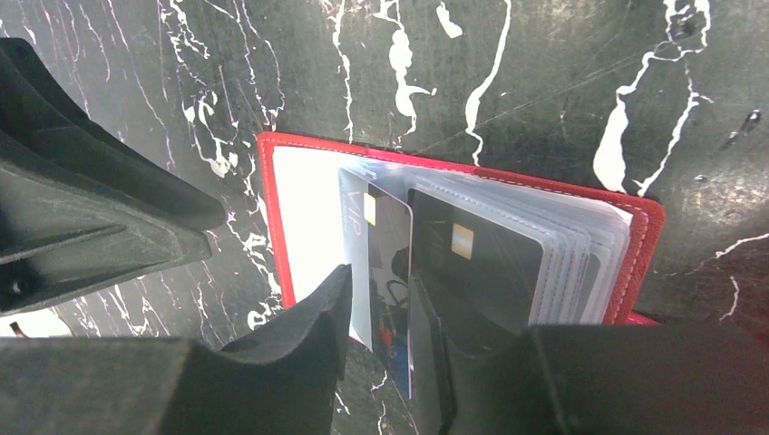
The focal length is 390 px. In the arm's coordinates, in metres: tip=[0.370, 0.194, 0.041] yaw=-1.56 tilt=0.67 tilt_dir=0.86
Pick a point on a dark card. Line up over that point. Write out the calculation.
Dark card: pixel (479, 257)
Where the gripper would land: (372, 260)
Error right in the picture ≈ 0.044 m
Error up in the picture ≈ 0.021 m
Picture right, in the arm's axes = (cos(yaw), sin(yaw)) = (cos(-1.56), sin(-1.56)) = (0.011, -1.000)
Picture up, in the arm's axes = (-sin(yaw), cos(yaw)) = (1.000, 0.011)
Move = error right × picture right + error up × picture up = 0.044 × (0.011, -1.000) + 0.021 × (1.000, 0.011) = (0.021, -0.044) m
New position = tip + move = (0.370, 0.194) + (0.021, -0.044) = (0.391, 0.150) m
Length of the move = √(0.021² + (-0.044)²) = 0.049 m
Lined up before moving (within 0.02 m)? 0.049 ≥ 0.02, so no
